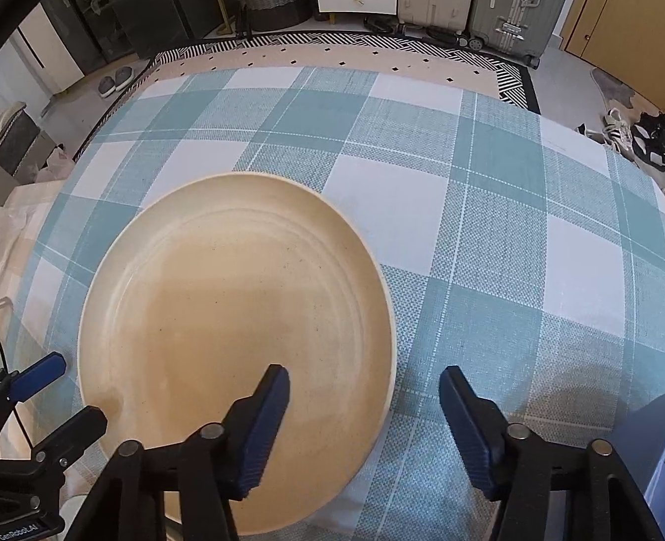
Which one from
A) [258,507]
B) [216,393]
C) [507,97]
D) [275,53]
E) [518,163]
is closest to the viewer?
[258,507]

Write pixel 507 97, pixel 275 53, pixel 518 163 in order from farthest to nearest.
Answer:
pixel 275 53, pixel 507 97, pixel 518 163

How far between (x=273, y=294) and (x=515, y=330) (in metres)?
0.145

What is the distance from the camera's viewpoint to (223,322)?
0.175m

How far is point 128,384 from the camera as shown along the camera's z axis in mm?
165

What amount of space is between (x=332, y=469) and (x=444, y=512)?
0.074m

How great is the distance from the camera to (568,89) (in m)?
0.968

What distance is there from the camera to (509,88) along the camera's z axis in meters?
0.952

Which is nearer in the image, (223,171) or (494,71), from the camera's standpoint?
(223,171)

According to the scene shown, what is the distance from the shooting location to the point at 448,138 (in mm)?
212

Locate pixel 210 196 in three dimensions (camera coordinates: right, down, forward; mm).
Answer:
(-83, -51, 192)

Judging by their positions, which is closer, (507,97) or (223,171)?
(223,171)

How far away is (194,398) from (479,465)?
16.1cm

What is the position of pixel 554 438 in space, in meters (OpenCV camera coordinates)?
(0.135, 0.102, 0.129)

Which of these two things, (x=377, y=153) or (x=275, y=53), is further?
(x=275, y=53)

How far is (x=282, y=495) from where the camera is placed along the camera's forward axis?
126 mm

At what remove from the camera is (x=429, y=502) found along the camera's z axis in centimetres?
12.7

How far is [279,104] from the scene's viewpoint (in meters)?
0.247

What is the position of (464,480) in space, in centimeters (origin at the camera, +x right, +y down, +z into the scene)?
(7.1, 11.6, 12.8)

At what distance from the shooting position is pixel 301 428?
14.8 centimetres

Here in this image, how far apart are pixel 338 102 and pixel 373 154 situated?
0.073m

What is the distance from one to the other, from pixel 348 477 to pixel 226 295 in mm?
124

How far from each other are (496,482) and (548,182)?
0.225 meters
